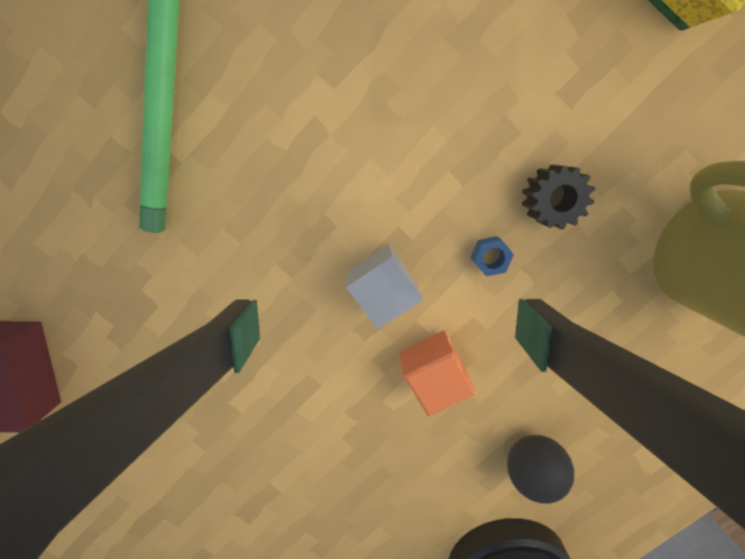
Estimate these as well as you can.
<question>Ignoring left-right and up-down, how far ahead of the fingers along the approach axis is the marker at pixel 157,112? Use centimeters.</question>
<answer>7.0 cm.</answer>
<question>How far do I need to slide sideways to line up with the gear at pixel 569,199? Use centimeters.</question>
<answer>Right: 10.0 cm.</answer>
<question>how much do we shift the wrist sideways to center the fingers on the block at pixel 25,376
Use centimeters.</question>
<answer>Left: 20.5 cm.</answer>
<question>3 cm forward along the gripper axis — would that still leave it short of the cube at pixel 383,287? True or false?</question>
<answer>True.</answer>
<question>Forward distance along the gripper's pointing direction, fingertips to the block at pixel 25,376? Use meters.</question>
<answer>0.064 m.</answer>
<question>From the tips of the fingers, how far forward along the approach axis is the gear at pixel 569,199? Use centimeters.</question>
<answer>7.8 cm.</answer>
